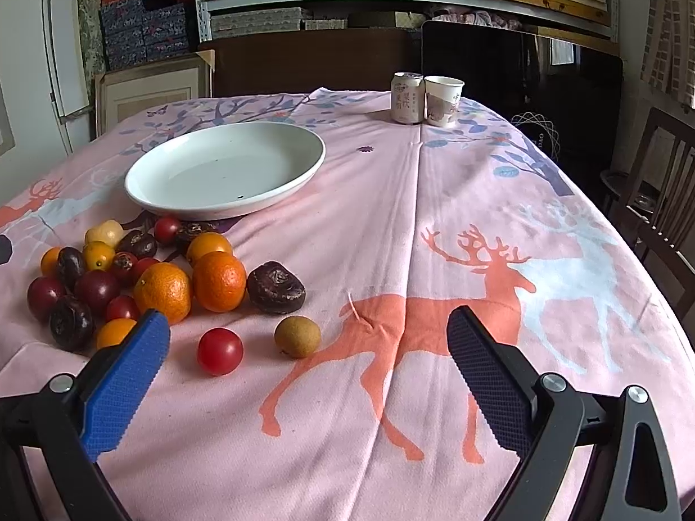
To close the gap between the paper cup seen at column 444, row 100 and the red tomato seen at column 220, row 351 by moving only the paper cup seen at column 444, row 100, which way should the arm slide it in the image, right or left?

Left.

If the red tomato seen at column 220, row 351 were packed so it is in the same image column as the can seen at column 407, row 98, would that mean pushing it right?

Yes.

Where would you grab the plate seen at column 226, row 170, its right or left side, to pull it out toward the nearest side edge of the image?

Left.

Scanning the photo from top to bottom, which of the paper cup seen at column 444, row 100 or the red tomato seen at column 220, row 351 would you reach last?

The red tomato.

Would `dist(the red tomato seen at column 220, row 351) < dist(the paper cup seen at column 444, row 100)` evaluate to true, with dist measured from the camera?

Yes.

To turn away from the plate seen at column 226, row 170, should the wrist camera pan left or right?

Right.

